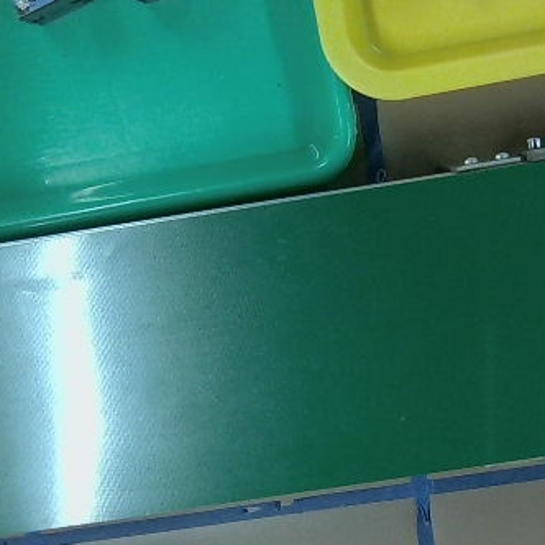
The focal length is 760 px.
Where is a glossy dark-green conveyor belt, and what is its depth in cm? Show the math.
Location: (452, 322)
Edge pixels: (244, 207), (288, 496)
Apparent span = sqrt((288 - 244)^2 + (496 - 207)^2) = 292 px
True span ≈ 15.0 cm
Depth = focal length * true span / apparent span = 760 * 15.0 / 292 = 39.0 cm
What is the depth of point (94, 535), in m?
0.48
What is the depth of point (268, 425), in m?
0.39
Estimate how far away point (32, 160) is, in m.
0.42
